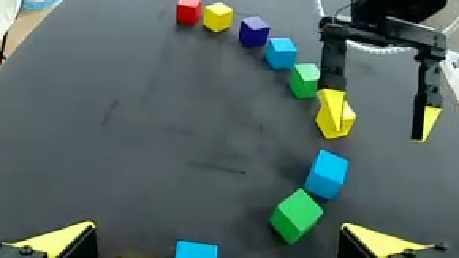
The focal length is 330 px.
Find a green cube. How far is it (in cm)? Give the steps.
Location: (298, 211)
Edge pixels: (277, 232), (313, 200)
Span in the image = √((313 - 277)² + (232 - 200)²) = 48 px
Real span ≈ 4.0 cm
Distance = focal length × real span / span in the image = 330 × 4.0 / 48 = 27.5 cm
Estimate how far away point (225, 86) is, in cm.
40.3
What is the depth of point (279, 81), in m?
0.423
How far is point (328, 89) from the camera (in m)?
0.280
